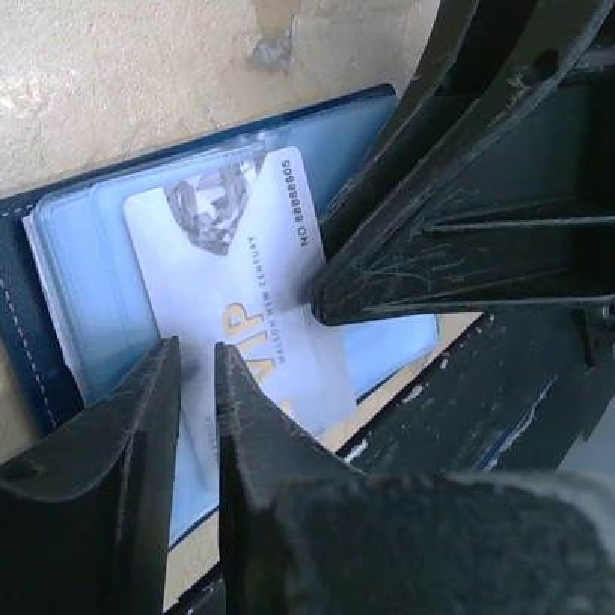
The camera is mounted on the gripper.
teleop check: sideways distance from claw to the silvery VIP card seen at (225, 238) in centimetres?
right: 0.8
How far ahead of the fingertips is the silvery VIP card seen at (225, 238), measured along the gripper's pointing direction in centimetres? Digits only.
2.8
